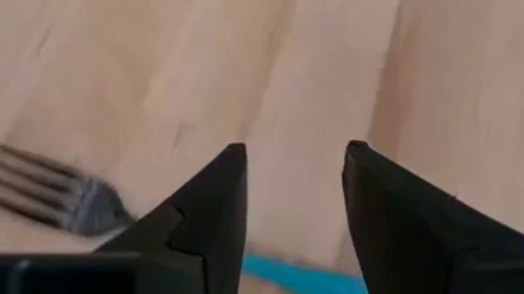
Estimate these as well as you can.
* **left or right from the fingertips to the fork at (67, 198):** left
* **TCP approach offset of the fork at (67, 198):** 4 centimetres
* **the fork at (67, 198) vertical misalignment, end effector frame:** down by 4 centimetres
